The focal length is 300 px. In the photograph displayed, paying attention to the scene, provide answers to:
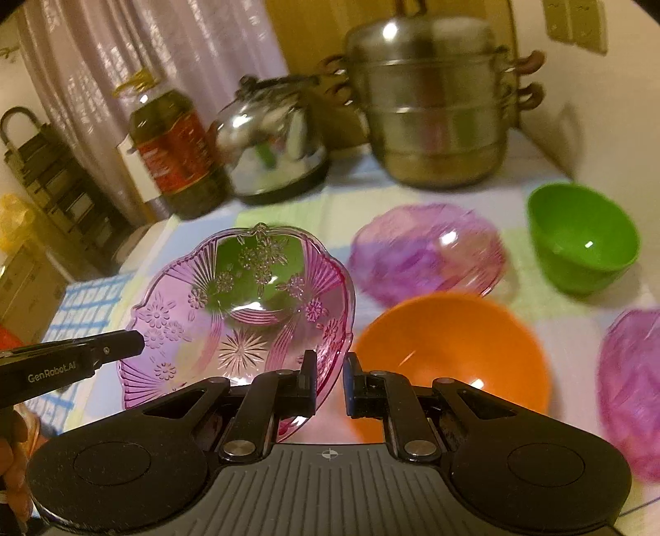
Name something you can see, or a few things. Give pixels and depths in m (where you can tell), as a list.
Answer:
- orange bowl (450, 355): 0.251 m
- small green bowl (582, 239): 0.289 m
- pink see-through glass plate (243, 313)

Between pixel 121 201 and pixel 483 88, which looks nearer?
pixel 483 88

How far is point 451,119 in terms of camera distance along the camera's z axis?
14.21 inches

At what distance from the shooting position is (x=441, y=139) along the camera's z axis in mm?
388

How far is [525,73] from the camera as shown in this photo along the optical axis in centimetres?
27.8

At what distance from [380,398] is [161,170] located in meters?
0.632

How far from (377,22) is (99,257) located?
2.257 m

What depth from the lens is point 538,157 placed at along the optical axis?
0.469m

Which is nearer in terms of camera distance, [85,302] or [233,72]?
[85,302]

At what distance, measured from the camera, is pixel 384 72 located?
0.347 meters

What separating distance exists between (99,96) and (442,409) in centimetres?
215.9

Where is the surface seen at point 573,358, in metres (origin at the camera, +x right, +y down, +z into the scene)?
(0.242, 0.073, 0.228)

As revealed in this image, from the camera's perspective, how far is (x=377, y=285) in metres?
0.338

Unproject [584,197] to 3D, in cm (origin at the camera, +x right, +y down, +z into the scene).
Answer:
(32.0, -10.9, 27.5)

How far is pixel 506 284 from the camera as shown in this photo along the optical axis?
0.313 m

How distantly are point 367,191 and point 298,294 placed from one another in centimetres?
36.6

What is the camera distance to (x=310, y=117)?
516 mm

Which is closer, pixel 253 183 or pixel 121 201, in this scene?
pixel 253 183
